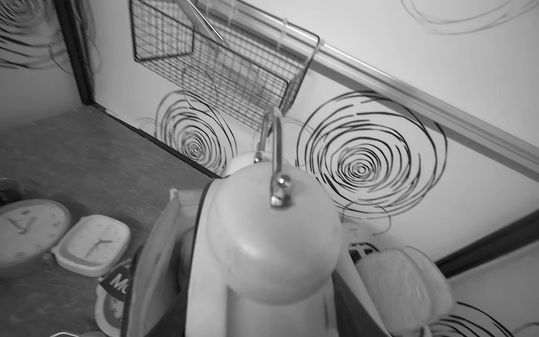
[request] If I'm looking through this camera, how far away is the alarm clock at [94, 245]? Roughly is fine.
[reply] 0.35 metres
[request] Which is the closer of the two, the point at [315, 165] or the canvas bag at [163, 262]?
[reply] the canvas bag at [163, 262]
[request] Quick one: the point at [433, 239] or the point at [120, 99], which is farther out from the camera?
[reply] the point at [120, 99]
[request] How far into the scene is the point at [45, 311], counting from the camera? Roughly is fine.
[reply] 0.30 metres
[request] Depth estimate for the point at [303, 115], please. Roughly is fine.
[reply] 0.46 metres
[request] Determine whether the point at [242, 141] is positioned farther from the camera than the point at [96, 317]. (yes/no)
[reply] yes
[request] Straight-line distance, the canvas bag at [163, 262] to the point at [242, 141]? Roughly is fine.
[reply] 0.38 metres
